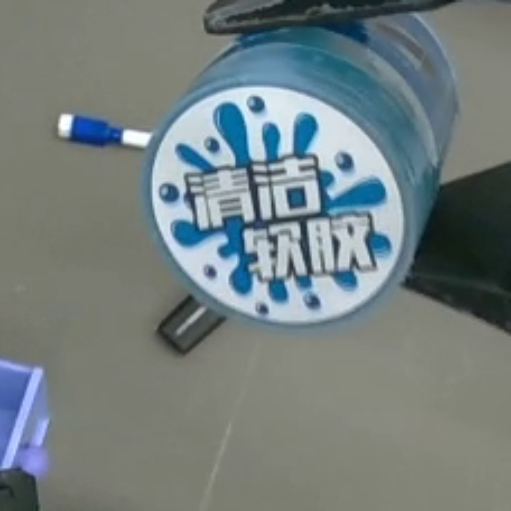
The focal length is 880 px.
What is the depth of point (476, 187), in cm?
24.2
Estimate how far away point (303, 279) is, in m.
0.204
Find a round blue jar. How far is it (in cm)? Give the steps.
Pixel: (294, 162)
Edge pixels: (144, 199), (441, 161)
Span in the image = √((441 - 144)² + (199 - 161)²) = 299 px
Actual span ≈ 6.9 cm
Depth = focal length × actual span / span in the image = 880 × 6.9 / 299 = 20.3 cm
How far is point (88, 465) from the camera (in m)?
0.496
